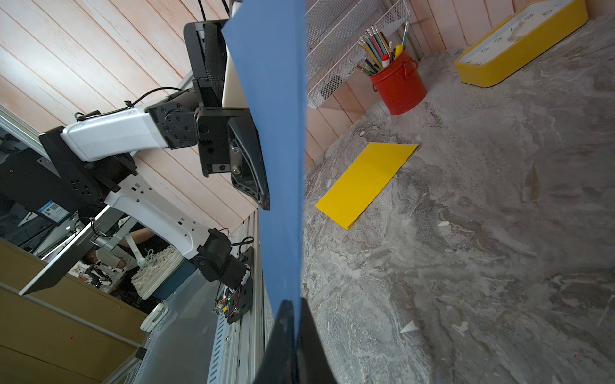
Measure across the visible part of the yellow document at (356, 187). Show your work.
Physical span ≈ 20.9 cm
Edges: (331, 218), (394, 143)
Span in pixels = √((394 - 331)² + (218 - 143)²) = 98 px
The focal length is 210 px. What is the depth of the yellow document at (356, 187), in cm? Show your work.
Depth = focal length × physical span / span in pixels = 210 × 20.9 / 98 = 44.8 cm
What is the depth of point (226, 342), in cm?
44.9
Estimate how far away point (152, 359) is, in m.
0.648
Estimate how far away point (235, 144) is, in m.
0.181
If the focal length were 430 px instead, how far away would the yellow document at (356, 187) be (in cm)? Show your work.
Depth = focal length × physical span / span in pixels = 430 × 20.9 / 98 = 91.7 cm
